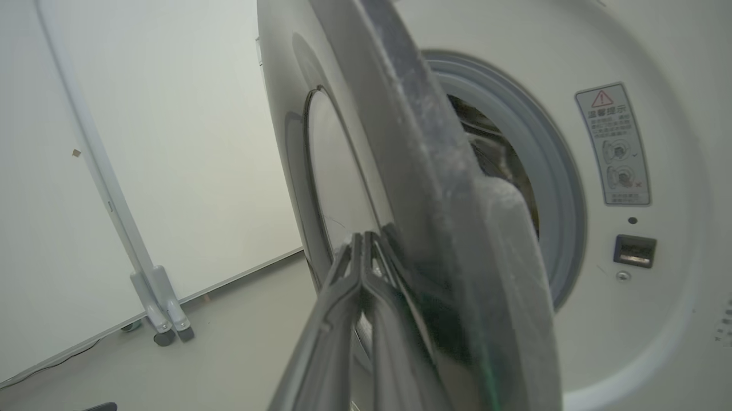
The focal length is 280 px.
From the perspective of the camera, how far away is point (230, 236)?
3.741ft

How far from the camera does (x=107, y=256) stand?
870mm

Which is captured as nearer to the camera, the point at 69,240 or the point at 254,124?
the point at 69,240

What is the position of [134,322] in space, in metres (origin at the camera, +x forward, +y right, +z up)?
(0.982, -0.814, -0.421)

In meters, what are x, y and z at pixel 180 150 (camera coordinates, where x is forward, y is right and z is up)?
(0.984, -0.639, 0.187)

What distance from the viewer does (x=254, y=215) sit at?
47.15 inches

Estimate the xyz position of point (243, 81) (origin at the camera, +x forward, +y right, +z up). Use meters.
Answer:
(1.097, -0.468, 0.480)

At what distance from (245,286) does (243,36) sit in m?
1.000

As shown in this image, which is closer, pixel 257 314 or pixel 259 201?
pixel 257 314

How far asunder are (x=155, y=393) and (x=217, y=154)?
0.770 m

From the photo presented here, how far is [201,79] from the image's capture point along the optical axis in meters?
0.995

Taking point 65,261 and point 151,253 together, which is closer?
point 65,261

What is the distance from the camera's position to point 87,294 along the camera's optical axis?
0.837 meters

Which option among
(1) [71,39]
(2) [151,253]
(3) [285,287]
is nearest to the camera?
(1) [71,39]

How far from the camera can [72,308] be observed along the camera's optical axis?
0.812 m

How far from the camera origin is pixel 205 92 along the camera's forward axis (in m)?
1.012

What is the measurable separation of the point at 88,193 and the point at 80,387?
57.7cm

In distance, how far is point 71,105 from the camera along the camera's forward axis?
2.544 ft

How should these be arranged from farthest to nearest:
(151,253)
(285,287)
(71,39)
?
(285,287), (151,253), (71,39)

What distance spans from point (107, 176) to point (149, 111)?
24.1cm

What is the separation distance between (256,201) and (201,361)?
60.5cm

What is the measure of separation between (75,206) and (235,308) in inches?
23.15

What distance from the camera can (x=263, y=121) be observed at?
1168 millimetres
